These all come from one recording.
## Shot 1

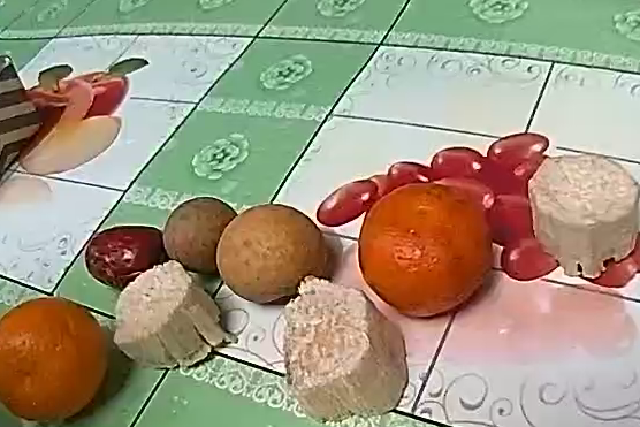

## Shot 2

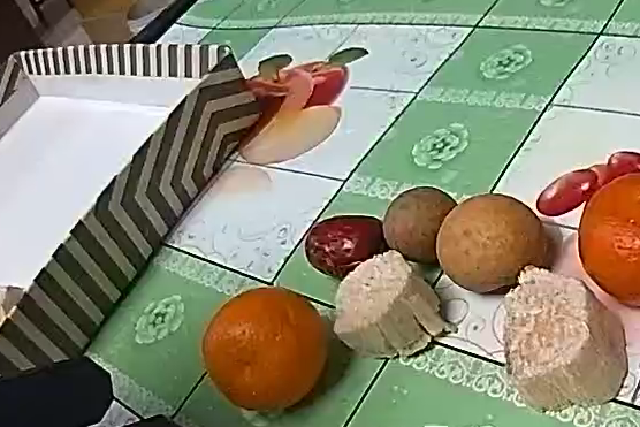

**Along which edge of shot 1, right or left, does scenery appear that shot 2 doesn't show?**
right

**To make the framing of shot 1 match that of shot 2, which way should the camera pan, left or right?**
left

